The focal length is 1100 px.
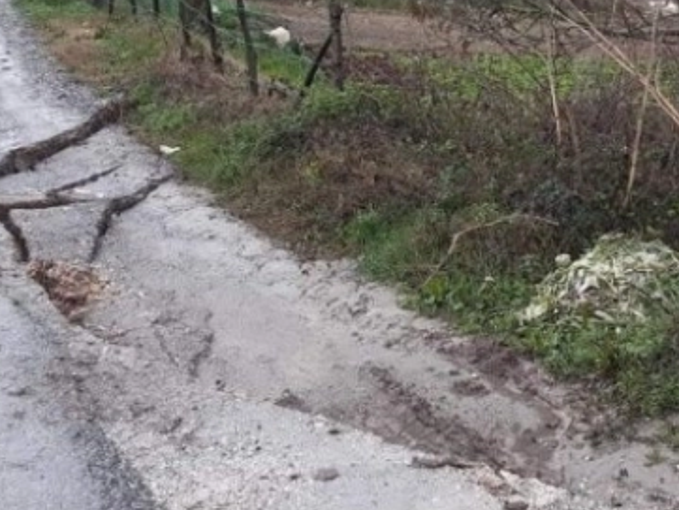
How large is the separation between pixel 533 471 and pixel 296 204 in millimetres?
3510

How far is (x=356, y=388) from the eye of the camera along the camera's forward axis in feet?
16.1

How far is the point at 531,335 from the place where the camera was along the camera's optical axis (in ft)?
16.5

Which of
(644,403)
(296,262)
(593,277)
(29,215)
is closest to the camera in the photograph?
(644,403)

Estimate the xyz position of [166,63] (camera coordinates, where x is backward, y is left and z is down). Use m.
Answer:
(-11.58, 1.82, -2.02)

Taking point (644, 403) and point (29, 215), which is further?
point (29, 215)

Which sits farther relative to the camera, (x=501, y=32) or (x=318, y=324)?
(x=501, y=32)

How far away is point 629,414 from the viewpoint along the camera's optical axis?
4305 millimetres

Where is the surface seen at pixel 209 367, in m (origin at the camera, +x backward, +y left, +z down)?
(-5.27, 0.61, 0.53)

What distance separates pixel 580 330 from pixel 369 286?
4.71 feet

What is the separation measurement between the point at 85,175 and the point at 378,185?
9.45ft

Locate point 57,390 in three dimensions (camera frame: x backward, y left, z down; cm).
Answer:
(-501, 126, 60)

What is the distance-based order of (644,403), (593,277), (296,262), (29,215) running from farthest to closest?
1. (29,215)
2. (296,262)
3. (593,277)
4. (644,403)

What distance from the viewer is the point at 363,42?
61.0ft

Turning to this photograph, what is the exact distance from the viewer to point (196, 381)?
513 cm

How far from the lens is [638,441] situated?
4140 mm

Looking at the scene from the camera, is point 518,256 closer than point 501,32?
Yes

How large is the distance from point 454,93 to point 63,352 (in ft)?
11.3

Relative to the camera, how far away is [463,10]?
7.61 m

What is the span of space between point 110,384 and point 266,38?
9.72 meters

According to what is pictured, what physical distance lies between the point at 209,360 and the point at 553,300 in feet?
5.50

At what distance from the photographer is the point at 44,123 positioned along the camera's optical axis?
10437 mm

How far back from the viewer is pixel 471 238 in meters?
5.94
